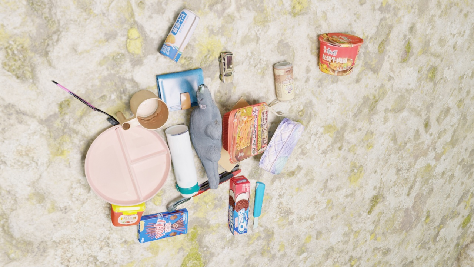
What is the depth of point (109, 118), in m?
0.856
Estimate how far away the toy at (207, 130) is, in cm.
97.0
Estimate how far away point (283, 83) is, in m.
1.055
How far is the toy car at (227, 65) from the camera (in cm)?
99.2
